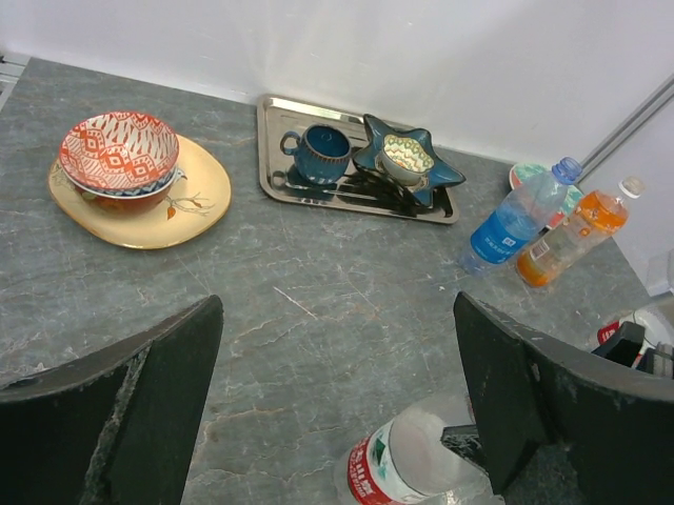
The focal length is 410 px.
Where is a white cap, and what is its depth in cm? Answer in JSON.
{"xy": [630, 184], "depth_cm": 54.7}
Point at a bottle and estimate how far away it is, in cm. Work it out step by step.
Location: (600, 215)
Opposite edges: (520, 275), (642, 182)
Apparent size = √((642 - 520)² + (275 - 182)²) = 153 px
Physical size ≈ 21.9 cm
Depth = focal length × physical size / apparent size = 410 × 21.9 / 153 = 58.7 cm
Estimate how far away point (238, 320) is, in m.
0.470
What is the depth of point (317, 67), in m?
0.712
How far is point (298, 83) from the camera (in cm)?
73.0
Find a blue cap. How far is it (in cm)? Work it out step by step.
Location: (567, 170)
Opposite edges: (557, 179), (576, 161)
Apparent size = √((576 - 557)² + (179 - 161)²) = 26 px
Physical size ≈ 3.2 cm
Depth = focal length × physical size / apparent size = 410 × 3.2 / 26 = 50.5 cm
